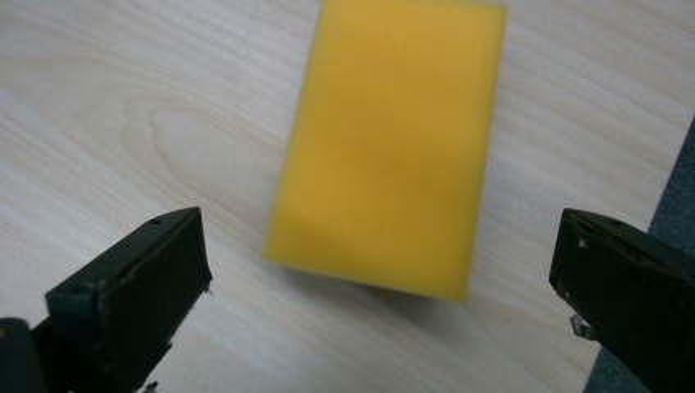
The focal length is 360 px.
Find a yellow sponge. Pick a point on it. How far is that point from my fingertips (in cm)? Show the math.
Where the fingertips would meet: at (375, 217), depth ≈ 11.2 cm
Yellow sponge: at (372, 225), depth ≈ 11.9 cm
Forward = object depth − fingertip depth = 11.9 − 11.2 = 0.7 cm
Right of the fingertips ≈ 0.0 cm
Down from the fingertips ≈ 0.3 cm
Total distance = √(forward² + right² + down²) = √(0.7² + 0.0² + 0.3²) = 0.8 cm
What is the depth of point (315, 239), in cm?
11.8
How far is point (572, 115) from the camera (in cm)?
16.2
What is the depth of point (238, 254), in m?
0.149
